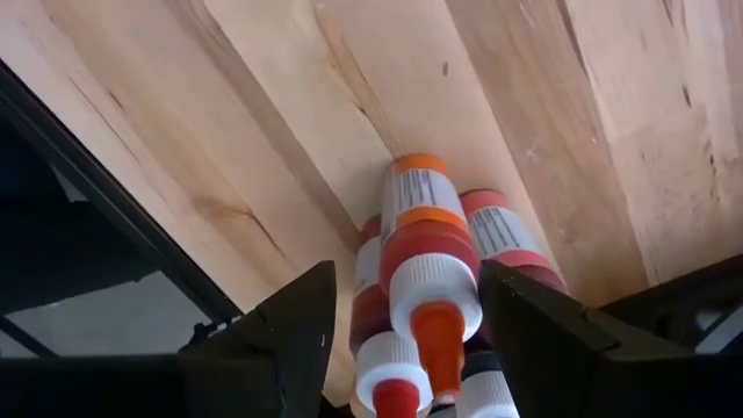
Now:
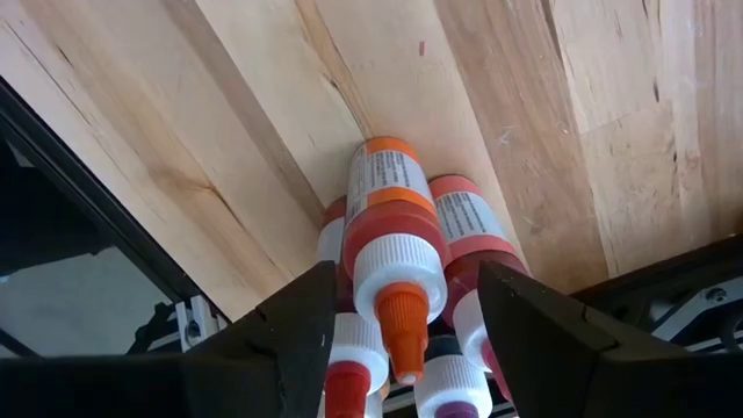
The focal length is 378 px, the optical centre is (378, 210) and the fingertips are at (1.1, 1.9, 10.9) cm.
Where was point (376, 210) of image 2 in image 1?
[407, 231]
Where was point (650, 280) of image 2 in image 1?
[694, 287]
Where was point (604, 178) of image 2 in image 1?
[637, 185]
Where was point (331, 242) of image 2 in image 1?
[369, 263]
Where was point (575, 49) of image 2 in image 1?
[599, 60]
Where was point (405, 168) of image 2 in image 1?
[432, 187]
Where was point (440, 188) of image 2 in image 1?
[471, 204]
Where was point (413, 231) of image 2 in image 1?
[445, 250]
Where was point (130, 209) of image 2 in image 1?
[175, 238]
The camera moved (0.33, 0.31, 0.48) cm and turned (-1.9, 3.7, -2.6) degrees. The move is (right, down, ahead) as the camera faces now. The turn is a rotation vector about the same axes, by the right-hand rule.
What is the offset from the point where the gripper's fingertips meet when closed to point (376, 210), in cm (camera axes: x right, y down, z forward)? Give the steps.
Match in image 1: (407, 231)
Lens distortion: small
Without the rotation = (407, 231) rotated by (1.9, -3.7, 2.6) degrees = (382, 219)
Parallax in y = 219 - 210 = 9 px, too small to triangulate
Estimated depth ≈ 11.6 cm
Right of the camera = (x - centre x) · depth / focal length = (376 - 378) · 11.6 / 378 = -0.1 cm
Down from the camera = (y - centre y) · depth / focal length = (210 - 210) · 11.6 / 378 = 0.0 cm
From the fingertips = (right, down, depth) - fingertips = (-0.1, 0.0, 11.6) - (1.1, 1.9, 10.9) = (-1.2, -1.9, 0.7) cm
Between the fingers? maybe
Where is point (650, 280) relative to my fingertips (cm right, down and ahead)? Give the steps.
Match in image 1: (694, 287)
Lens distortion: small
Without the rotation = (694, 287) rotated by (1.9, -3.7, 2.6) degrees = (650, 283)
Parallax in y = 283 - 280 = 3 px, too small to triangulate
Estimated depth ≈ 21.6 cm
Right of the camera ≈ 15.8 cm
Down from the camera ≈ 4.1 cm
From the fingertips = (right, down, depth) - fingertips = (15.8, 4.1, 21.6) - (1.1, 1.9, 10.9) = (14.7, 2.2, 10.7) cm
Between the fingers? no
